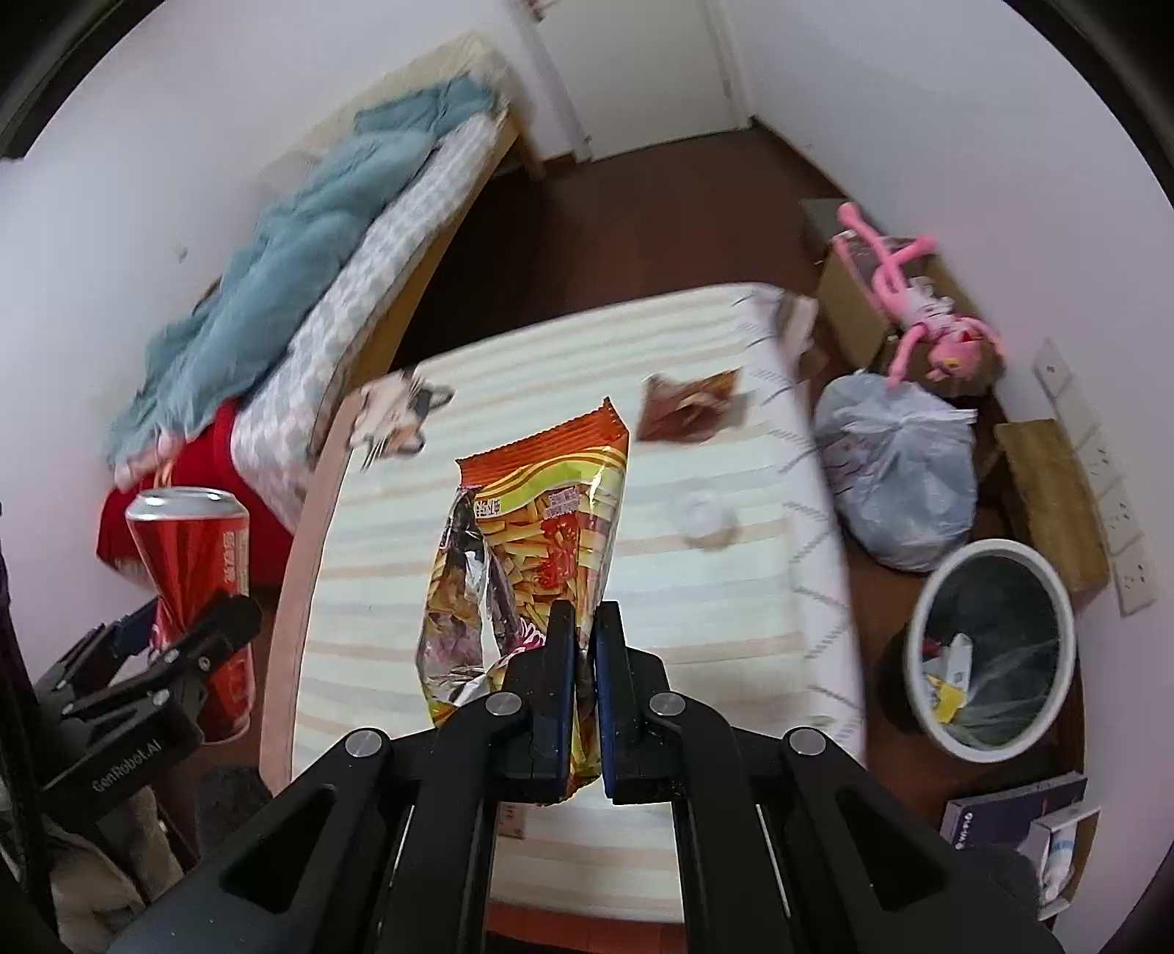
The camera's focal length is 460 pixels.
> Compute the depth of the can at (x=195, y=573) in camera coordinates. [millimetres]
114mm
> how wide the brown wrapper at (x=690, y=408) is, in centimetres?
4.9cm
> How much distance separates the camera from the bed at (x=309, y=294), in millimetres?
726mm
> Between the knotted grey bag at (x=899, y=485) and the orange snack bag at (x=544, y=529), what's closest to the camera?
the orange snack bag
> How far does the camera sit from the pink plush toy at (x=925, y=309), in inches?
22.5in
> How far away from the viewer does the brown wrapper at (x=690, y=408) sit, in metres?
0.353m
